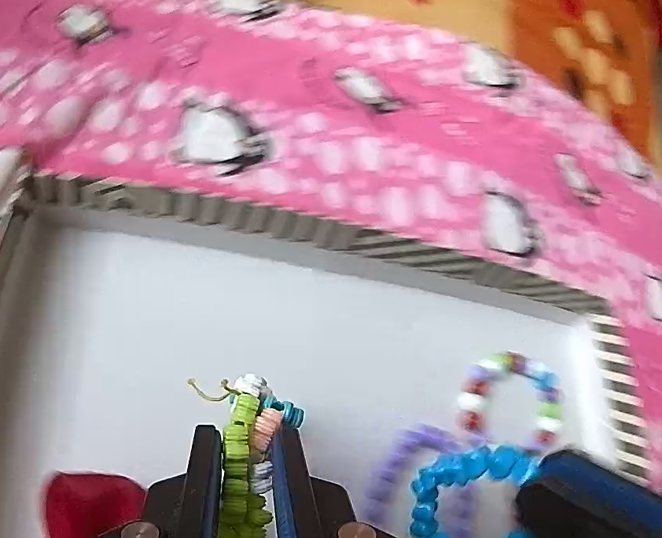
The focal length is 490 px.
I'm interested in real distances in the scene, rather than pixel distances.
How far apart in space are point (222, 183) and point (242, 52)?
11.1cm

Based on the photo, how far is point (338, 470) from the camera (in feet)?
0.617

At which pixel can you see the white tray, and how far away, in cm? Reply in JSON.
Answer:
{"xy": [406, 244], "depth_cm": 22.5}

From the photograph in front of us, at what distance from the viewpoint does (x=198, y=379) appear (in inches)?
7.30

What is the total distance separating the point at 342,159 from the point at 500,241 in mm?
114

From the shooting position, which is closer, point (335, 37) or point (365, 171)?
point (365, 171)

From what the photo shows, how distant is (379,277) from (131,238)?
12.1 cm

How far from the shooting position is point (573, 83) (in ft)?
1.350

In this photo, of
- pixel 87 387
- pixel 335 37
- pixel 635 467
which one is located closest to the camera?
pixel 87 387

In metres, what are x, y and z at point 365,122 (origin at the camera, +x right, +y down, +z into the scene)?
(0.023, -0.092, 0.296)

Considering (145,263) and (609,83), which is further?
(609,83)

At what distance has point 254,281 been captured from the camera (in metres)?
0.219

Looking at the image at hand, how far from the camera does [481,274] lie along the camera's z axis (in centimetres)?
24.7

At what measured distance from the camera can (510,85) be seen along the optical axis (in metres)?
0.354

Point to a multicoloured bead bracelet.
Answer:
(245, 480)

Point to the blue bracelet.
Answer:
(465, 507)

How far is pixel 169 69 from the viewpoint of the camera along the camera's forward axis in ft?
0.870

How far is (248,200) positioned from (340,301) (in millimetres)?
67

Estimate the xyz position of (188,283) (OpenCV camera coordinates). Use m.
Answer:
(-0.062, 0.006, 0.205)

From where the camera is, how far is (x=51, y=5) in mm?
255
